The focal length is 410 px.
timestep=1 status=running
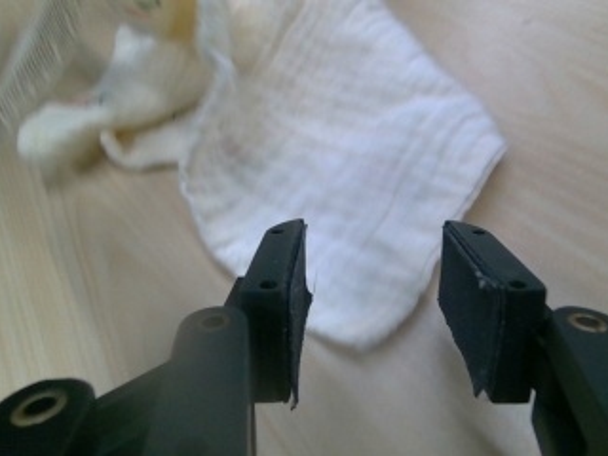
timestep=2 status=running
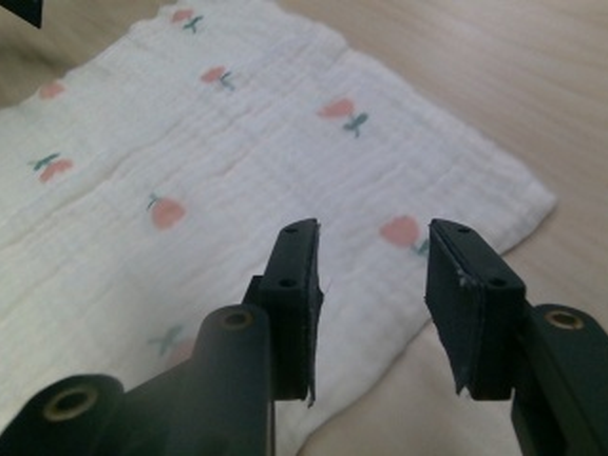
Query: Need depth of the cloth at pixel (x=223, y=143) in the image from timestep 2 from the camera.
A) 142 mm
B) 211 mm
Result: B) 211 mm
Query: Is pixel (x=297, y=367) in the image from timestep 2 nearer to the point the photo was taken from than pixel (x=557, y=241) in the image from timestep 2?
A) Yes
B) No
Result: A) Yes
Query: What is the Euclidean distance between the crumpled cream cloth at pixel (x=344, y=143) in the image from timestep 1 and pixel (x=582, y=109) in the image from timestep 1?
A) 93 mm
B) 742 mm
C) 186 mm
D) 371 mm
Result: A) 93 mm
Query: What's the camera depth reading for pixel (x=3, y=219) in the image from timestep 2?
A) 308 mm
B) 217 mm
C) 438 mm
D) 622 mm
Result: B) 217 mm
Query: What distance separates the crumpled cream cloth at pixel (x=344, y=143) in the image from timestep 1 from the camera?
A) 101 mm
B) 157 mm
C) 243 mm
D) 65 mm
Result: B) 157 mm
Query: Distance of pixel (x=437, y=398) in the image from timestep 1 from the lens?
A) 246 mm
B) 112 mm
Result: B) 112 mm
